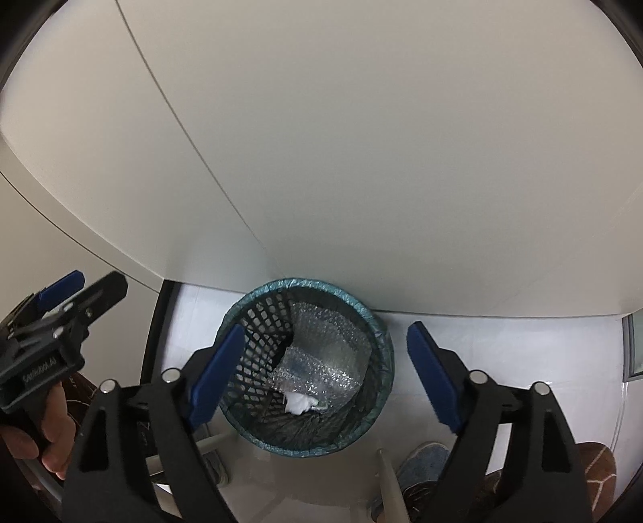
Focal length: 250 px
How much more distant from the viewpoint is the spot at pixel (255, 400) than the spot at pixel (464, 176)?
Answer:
Around 24.4 centimetres, I think.
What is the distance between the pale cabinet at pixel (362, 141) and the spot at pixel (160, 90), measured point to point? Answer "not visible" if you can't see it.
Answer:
About 14.2 centimetres, straight-line.
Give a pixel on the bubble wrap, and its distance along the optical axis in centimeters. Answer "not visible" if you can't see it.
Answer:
(326, 354), 45.5 centimetres
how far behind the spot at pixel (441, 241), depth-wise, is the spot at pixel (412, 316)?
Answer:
by 34.8 centimetres
